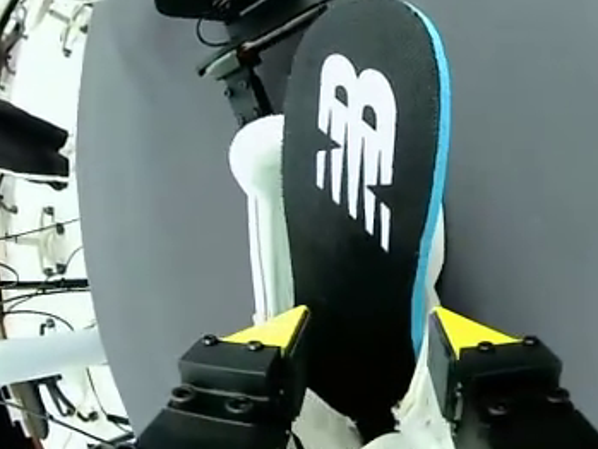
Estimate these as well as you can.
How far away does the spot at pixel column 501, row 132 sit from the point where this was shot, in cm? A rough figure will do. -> About 19 centimetres.
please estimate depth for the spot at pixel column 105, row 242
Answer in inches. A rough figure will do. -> About 14 inches.
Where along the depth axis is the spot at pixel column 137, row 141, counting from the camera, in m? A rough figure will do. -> About 0.34 metres.
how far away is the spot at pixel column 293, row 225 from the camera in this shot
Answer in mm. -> About 123 millimetres.
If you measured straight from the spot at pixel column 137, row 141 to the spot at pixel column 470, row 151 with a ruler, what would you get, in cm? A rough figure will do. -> About 31 centimetres.
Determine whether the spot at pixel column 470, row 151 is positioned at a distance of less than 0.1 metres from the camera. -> No.
